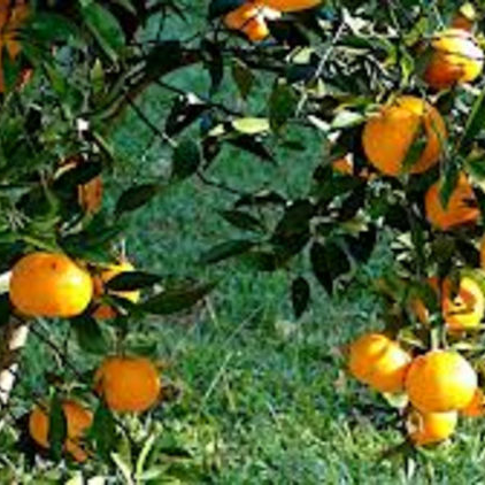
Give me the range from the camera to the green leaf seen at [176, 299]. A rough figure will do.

2.34 m.

